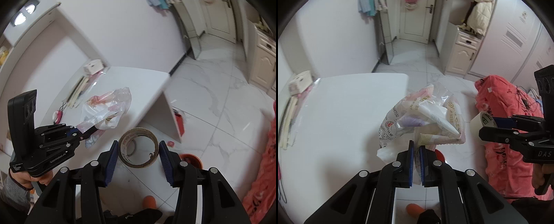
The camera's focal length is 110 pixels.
Measure how far the floor seen at (216,106) and the point at (176,74) are from each other. Use cm. -> 70.3
Say the depth of the floor seen at (216,106). Use cm. -> 83.8
I need the actual distance from the point at (201,50) to the point at (179,38), not the on-screen one. Use cm. -> 51.5
depth check: the point at (134,122) vs the point at (176,82), which is farther -> point at (176,82)
Checking: how far is the point at (176,82) from the point at (134,122) (cm)? -> 115.1
